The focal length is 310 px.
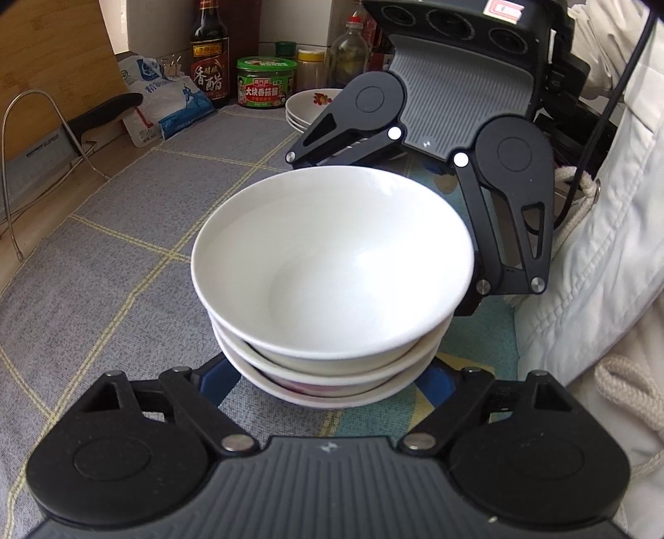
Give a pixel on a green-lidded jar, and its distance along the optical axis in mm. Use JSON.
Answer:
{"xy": [266, 83], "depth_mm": 421}

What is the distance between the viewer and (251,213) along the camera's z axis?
144 millimetres

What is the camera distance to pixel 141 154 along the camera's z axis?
33.3 cm

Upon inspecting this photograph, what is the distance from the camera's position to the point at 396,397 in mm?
168

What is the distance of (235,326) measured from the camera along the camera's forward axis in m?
0.09

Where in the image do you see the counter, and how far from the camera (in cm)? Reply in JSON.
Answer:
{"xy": [124, 231], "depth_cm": 23.4}

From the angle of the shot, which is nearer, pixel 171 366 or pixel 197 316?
pixel 171 366

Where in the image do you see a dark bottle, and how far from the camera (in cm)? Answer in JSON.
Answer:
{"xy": [209, 62], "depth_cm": 38.2}

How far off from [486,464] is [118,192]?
1.208 feet

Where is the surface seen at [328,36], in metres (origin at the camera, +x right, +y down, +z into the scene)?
(0.000, -0.463, 0.459)

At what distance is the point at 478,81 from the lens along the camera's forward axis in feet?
0.40

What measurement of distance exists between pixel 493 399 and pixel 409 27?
0.17 metres

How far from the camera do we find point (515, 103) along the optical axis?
114mm

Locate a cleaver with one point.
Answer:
[42,145]

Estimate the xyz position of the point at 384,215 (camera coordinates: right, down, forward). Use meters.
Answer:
(0.028, -0.031, 0.150)

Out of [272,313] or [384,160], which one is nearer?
[272,313]

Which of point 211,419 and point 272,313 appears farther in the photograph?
point 272,313

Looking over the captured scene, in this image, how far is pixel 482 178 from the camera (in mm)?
132

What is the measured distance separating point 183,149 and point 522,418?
41.4cm

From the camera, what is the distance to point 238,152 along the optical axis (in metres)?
0.34

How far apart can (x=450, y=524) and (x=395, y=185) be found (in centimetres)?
13.8
